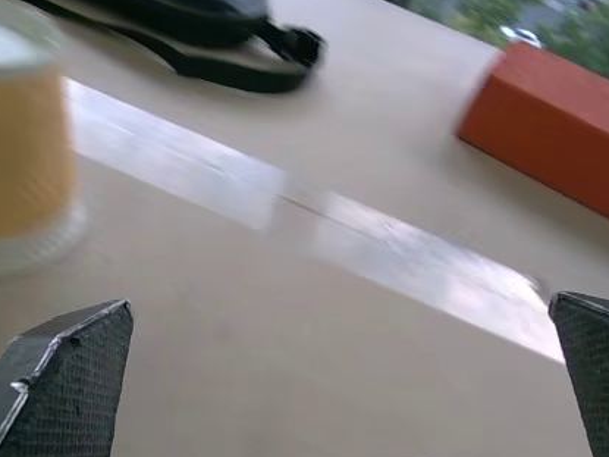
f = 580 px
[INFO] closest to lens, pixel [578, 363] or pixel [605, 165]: Pixel [578, 363]
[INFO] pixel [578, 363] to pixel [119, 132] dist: 10 inches
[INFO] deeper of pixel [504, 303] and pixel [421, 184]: Pixel [421, 184]
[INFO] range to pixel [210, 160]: 12 inches
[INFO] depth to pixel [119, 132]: 12 inches
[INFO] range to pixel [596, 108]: 15 inches
